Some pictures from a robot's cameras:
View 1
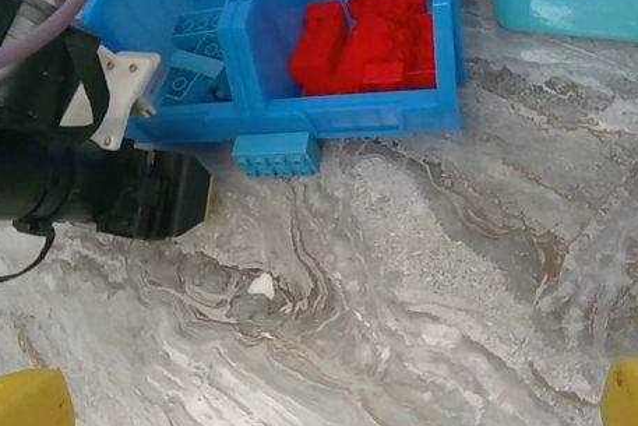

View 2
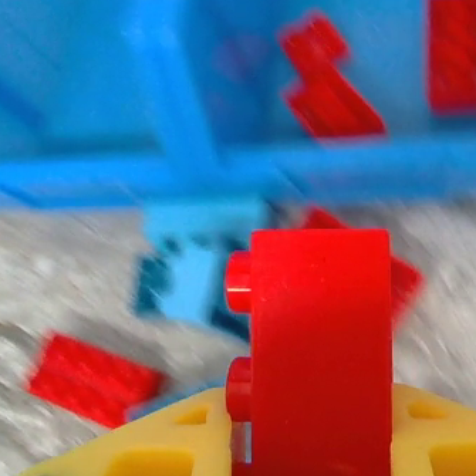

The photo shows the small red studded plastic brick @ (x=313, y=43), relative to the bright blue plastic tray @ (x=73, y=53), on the right.
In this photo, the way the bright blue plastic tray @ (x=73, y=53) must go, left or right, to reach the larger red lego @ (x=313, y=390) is right.
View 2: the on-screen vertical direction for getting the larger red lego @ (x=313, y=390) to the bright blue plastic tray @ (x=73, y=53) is up
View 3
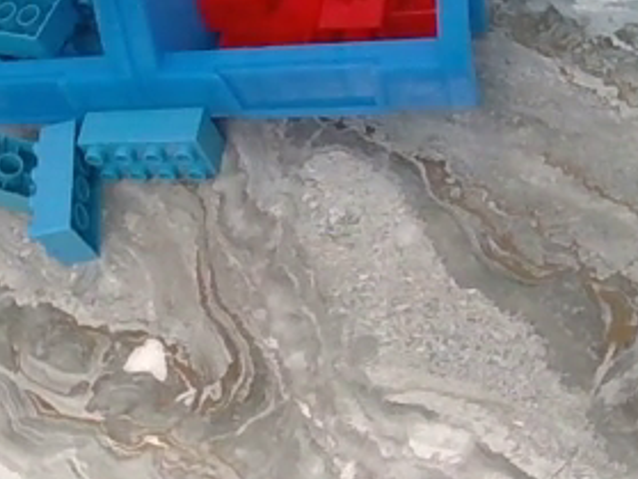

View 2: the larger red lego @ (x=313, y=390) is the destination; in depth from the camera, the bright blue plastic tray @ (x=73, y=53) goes closer
